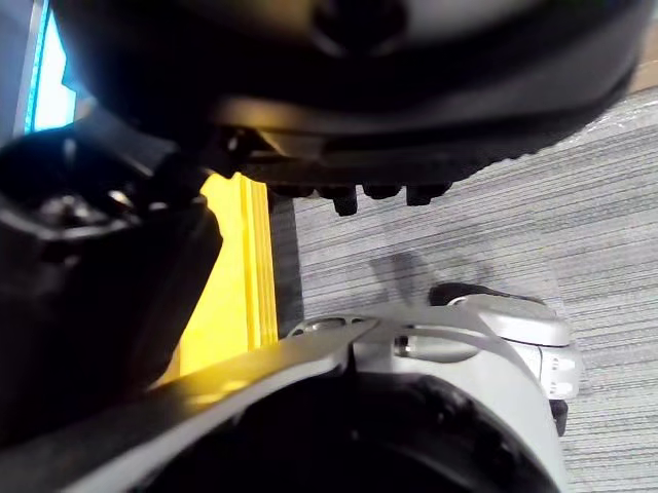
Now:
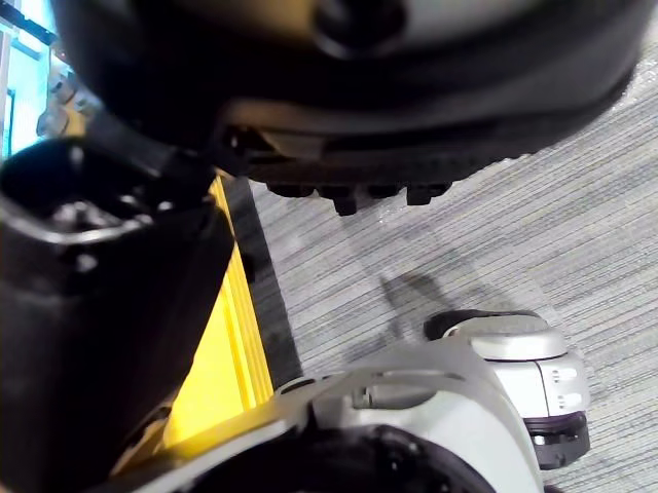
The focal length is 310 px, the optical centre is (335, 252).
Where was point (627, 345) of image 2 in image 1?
[625, 353]
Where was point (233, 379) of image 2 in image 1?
[241, 301]
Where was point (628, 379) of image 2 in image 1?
[616, 384]
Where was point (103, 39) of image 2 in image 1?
on the gripper
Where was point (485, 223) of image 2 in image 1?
[521, 205]
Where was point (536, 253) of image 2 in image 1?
[563, 245]
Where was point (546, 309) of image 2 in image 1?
[556, 301]
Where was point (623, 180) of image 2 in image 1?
out of view
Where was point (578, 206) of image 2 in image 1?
[620, 208]
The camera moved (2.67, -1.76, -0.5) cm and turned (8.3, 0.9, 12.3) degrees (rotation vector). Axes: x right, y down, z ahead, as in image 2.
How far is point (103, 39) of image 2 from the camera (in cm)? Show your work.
Same point in image 1: it moves with the camera, so can't triangulate
Depth by eye: about 4.1 cm
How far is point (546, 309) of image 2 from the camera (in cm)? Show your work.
Same point in image 1: (556, 301)
Lens distortion: small
With the camera's turn undone = (556, 301) rotated by (-8.3, -0.9, -12.3) degrees = (564, 298)
Disparity in x = 564 - 546 = 18 px
Pixels from centre = 564 - 335 = 229 px
Depth = (focal length * move right - pixels from centre * move ahead) / disparity = (310 * 2.67 - 229 * (-0.5)) / 18 = (827.7 - (-114.5)) / 18 = 942.2 / 18 = 52.3 cm
